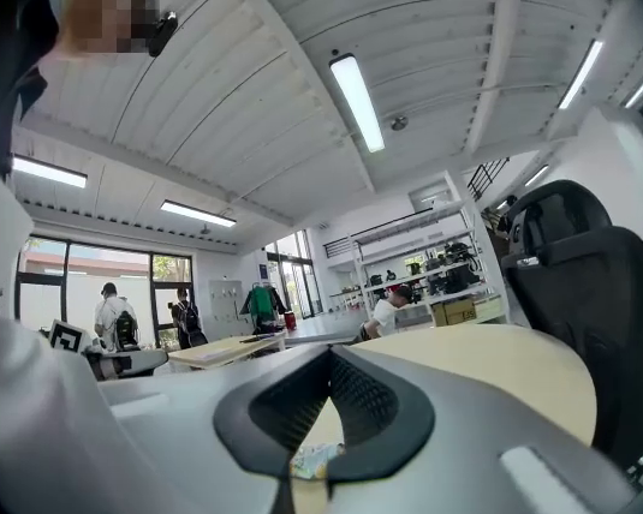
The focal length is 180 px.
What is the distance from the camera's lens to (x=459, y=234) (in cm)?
227.5

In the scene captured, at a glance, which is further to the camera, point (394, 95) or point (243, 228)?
point (243, 228)

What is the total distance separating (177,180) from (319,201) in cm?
238.1

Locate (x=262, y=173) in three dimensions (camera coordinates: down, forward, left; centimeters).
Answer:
(-116.3, 234.2, 83.2)

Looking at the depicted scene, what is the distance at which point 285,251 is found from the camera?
547.9 centimetres

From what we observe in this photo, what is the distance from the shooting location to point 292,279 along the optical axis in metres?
5.448

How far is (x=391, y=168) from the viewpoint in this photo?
2792 millimetres

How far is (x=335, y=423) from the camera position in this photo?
1.112 ft

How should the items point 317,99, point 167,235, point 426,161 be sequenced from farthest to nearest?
point 167,235 → point 426,161 → point 317,99

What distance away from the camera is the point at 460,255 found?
204.8cm

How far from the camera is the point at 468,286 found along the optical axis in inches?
84.70

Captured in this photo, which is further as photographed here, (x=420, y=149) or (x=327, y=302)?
(x=327, y=302)

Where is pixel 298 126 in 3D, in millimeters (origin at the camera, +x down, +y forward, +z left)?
(-1429, 1724, 268)

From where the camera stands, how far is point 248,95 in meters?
1.241

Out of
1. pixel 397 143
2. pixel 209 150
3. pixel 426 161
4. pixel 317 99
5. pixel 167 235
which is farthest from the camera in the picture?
pixel 167 235

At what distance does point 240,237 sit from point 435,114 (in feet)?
14.749

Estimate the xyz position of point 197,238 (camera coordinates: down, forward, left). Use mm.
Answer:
(-416, 3686, 2817)

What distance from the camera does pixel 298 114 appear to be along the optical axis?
5.161 feet

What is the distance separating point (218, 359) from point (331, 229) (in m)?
4.927

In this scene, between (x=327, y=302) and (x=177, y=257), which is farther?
(x=327, y=302)

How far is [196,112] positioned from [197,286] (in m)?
3.381

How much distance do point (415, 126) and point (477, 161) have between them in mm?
1564

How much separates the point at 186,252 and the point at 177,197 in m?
1.684
